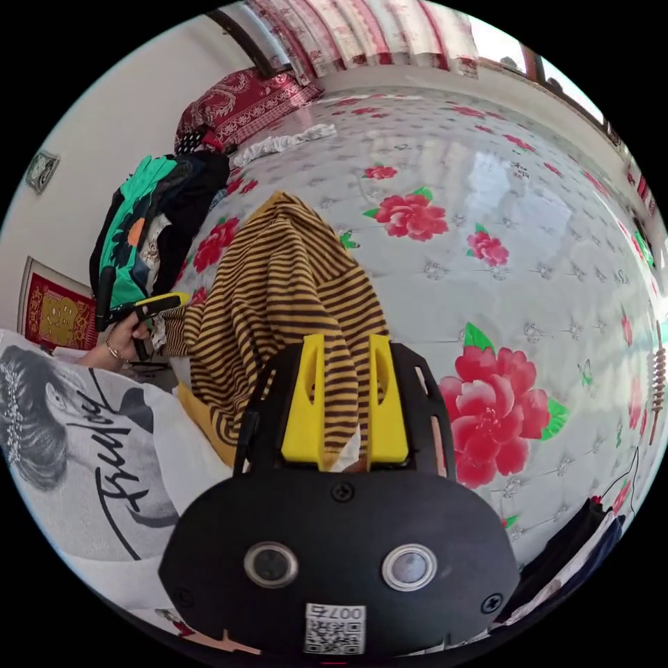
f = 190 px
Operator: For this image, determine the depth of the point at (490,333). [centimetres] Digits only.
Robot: 22.4
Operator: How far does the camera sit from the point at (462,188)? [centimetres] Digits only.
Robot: 28.7
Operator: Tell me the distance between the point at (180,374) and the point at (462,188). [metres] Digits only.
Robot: 0.766
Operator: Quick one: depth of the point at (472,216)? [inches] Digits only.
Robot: 10.6
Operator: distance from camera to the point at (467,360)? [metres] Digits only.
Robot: 0.227
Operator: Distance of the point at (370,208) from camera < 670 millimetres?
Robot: yes
